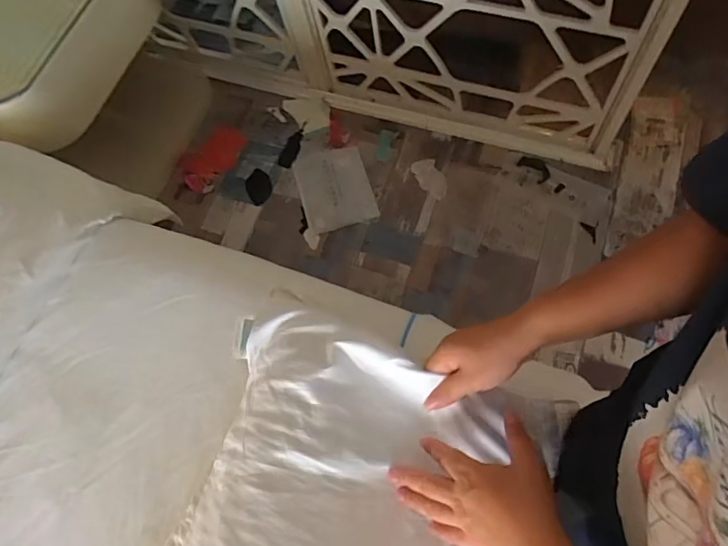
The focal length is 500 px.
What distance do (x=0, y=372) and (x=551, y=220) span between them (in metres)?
1.26

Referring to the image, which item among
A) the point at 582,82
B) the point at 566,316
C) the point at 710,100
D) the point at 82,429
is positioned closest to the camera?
the point at 566,316

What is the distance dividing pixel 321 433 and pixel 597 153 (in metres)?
1.20

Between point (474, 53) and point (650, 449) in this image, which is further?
point (474, 53)

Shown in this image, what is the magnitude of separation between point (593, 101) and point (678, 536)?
3.921 ft

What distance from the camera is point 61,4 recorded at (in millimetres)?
1465

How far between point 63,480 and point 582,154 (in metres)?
1.39

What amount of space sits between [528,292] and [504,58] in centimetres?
63.4

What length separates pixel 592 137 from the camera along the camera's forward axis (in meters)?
1.34

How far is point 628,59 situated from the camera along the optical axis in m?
1.11

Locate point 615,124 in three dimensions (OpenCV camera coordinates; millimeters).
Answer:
(653, -385, 1270)

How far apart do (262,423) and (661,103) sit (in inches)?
55.95

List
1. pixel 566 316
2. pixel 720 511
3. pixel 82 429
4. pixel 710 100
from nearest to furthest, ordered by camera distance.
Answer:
pixel 720 511
pixel 566 316
pixel 82 429
pixel 710 100

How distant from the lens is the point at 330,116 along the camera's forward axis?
1.52 metres

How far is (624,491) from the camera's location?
0.36 m

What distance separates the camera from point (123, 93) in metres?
1.58

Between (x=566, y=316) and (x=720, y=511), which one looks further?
(x=566, y=316)

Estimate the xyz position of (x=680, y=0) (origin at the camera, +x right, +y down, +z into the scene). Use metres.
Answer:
(0.616, -0.528, 0.947)

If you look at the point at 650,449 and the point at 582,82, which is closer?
the point at 650,449

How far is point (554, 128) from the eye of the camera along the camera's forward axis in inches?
53.65

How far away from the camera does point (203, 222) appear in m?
1.50

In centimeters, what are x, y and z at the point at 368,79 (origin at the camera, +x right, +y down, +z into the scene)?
(1.7, -55.1, 145.6)

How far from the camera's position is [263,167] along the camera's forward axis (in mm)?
1521
